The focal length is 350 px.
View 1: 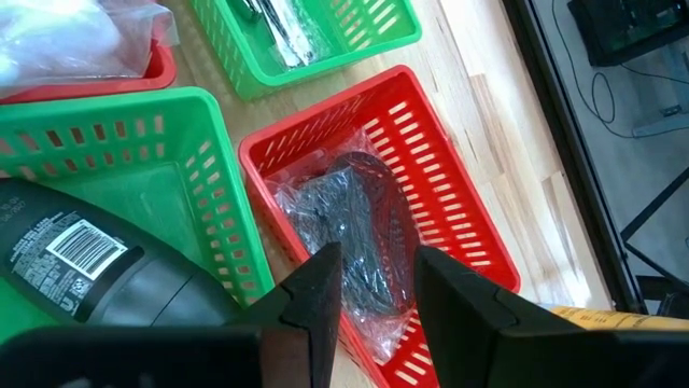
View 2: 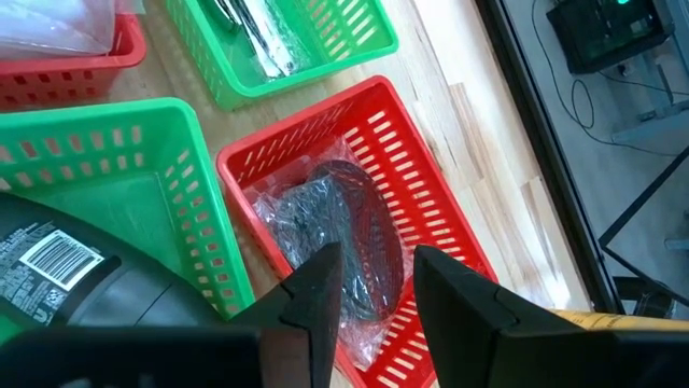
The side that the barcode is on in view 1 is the left.
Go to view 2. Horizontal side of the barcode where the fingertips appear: right
